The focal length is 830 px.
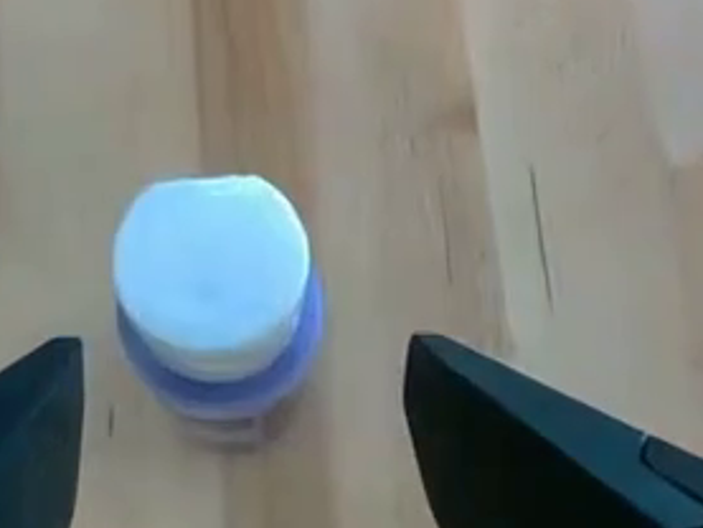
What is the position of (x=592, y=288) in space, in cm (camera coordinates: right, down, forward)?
(5.8, 0.6, 21.9)

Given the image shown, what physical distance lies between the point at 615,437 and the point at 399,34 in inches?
6.97

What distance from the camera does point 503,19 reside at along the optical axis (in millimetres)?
243

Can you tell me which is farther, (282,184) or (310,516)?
(282,184)

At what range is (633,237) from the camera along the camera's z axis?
22.4 cm

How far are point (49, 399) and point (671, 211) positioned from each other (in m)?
0.184

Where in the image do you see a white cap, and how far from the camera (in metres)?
[216,305], 0.107 metres

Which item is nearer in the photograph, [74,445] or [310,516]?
[74,445]

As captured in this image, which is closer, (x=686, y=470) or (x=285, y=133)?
(x=686, y=470)

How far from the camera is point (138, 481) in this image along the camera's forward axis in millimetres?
194

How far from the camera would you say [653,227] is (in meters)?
0.225

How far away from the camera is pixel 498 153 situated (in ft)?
0.752

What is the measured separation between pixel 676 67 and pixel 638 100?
1.5cm

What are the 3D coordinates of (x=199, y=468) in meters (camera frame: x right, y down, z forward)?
(-0.037, 0.049, 0.196)

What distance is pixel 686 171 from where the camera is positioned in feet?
0.759

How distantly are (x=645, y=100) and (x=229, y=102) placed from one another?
0.111 m

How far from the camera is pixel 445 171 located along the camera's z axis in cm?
22.6

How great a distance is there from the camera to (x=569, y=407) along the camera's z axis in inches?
3.52
